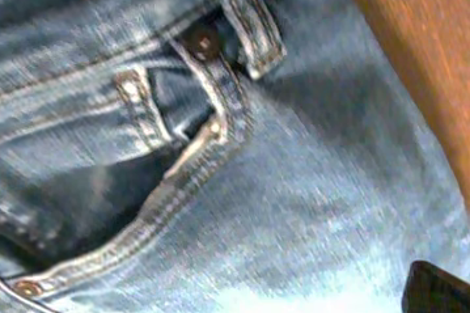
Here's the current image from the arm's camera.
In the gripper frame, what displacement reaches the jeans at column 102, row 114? left: 2.9 cm, up: 2.3 cm and forward: 4.5 cm
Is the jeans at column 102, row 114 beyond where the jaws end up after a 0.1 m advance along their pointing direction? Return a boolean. false
